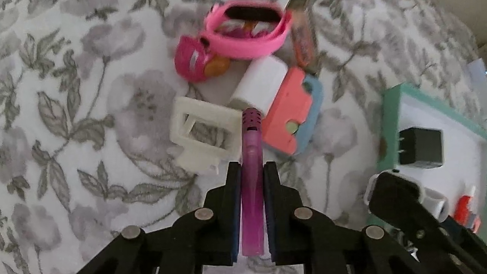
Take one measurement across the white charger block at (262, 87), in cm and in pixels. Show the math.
Real size ≈ 2.6 cm
Endpoints: (243, 77), (276, 94)
Size in the image = √((276 - 243)² + (94 - 77)²) = 37 px
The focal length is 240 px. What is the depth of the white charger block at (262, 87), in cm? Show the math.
Depth = focal length × real size / size in the image = 240 × 2.6 / 37 = 16.9 cm
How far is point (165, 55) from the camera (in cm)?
19.2
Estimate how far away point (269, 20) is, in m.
0.167
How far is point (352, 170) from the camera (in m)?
0.198
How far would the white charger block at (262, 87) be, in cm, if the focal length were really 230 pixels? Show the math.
Depth = focal length × real size / size in the image = 230 × 2.6 / 37 = 16.2 cm
